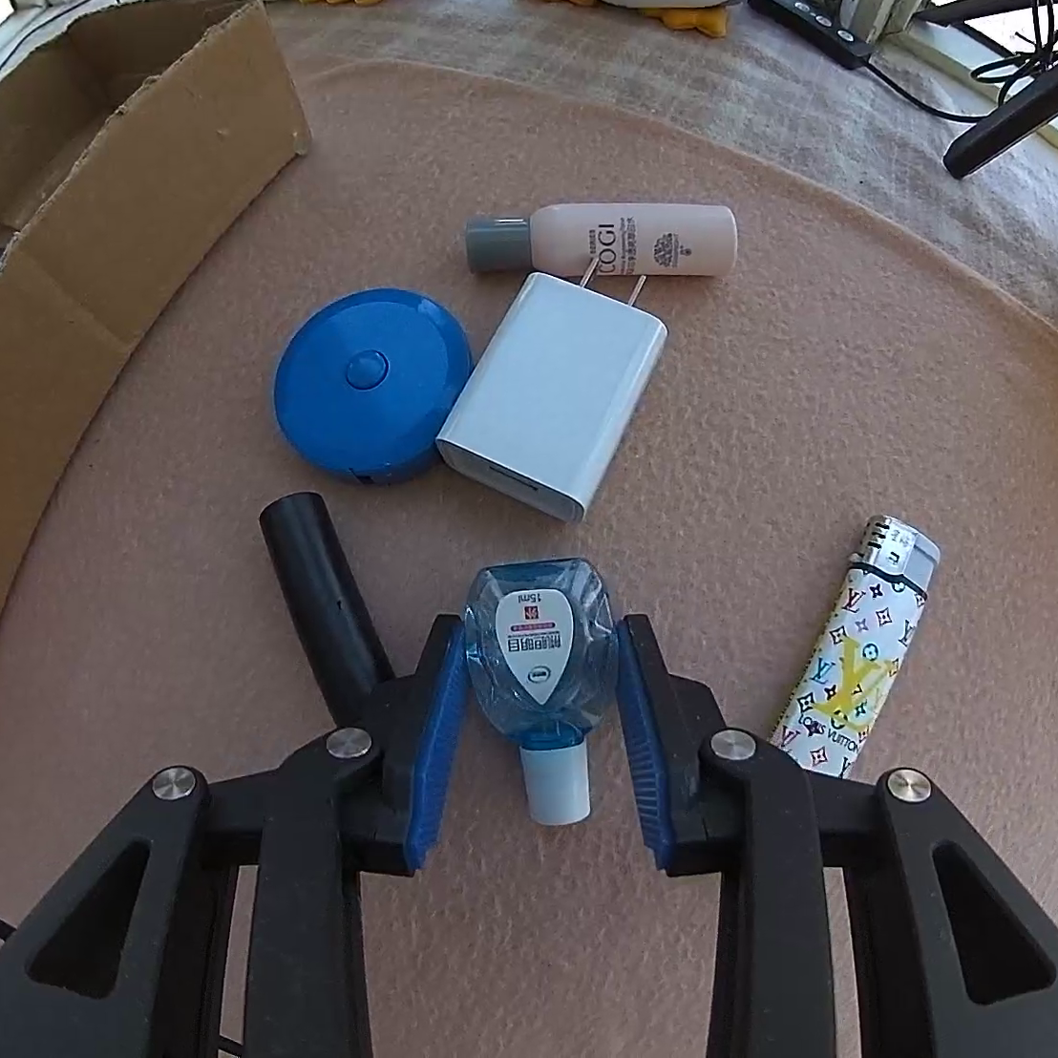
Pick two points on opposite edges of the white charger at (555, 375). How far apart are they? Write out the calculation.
Real size ≈ 3.4 cm
Opposite edges: (489, 344), (632, 412)
Apparent size = √((632 − 489)² + (412 − 344)²) = 158 px
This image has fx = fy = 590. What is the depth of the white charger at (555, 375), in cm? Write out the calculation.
Distance from the camera = focal length × real size / apparent size = 590 × 3.4 / 158 = 12.7 cm
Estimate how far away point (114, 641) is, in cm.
12.5
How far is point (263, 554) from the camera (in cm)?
13.3
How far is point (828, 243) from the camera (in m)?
0.163
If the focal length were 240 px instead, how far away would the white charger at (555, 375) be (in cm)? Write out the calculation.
Distance from the camera = focal length × real size / apparent size = 240 × 3.4 / 158 = 5.2 cm
